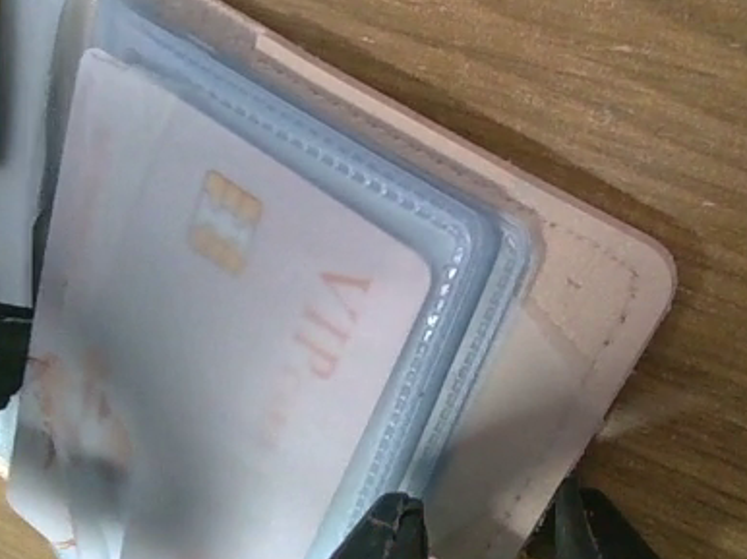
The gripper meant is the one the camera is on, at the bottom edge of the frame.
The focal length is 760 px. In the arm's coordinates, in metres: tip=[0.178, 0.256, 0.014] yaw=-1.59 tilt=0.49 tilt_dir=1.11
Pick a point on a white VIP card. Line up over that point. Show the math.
White VIP card: at (225, 318)
Going straight down, the gripper lands at: (497, 528)
Error right in the picture ≈ -0.035 m
Error up in the picture ≈ 0.026 m
Picture right, in the arm's axes = (cos(yaw), sin(yaw)) = (cos(-1.59), sin(-1.59)) = (-0.019, -1.000)
Picture up, in the arm's axes = (-sin(yaw), cos(yaw)) = (1.000, -0.019)
Move = error right × picture right + error up × picture up = -0.035 × (-0.019, -1.000) + 0.026 × (1.000, -0.019) = (0.027, 0.035) m
Goal = tip + move = (0.178, 0.256) + (0.027, 0.035) = (0.205, 0.291) m
Distance to move = √(0.027² + 0.035²) = 0.044 m
Lined up before moving (within 0.02 m)? 0.044 ≥ 0.02, so no
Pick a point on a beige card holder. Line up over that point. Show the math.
Beige card holder: at (569, 347)
Going straight down, the gripper lands at: (497, 528)
Error right in the picture ≈ 0.009 m
Error up in the picture ≈ 0.026 m
Picture right, in the arm's axes = (cos(yaw), sin(yaw)) = (cos(-1.59), sin(-1.59)) = (-0.019, -1.000)
Picture up, in the arm's axes = (-sin(yaw), cos(yaw)) = (1.000, -0.019)
Move = error right × picture right + error up × picture up = 0.009 × (-0.019, -1.000) + 0.026 × (1.000, -0.019) = (0.026, -0.009) m
Goal = tip + move = (0.178, 0.256) + (0.026, -0.009) = (0.204, 0.247) m
Distance to move = √(0.026² + (-0.009)²) = 0.028 m
Lined up before moving (within 0.02 m)? 0.028 ≥ 0.02, so no
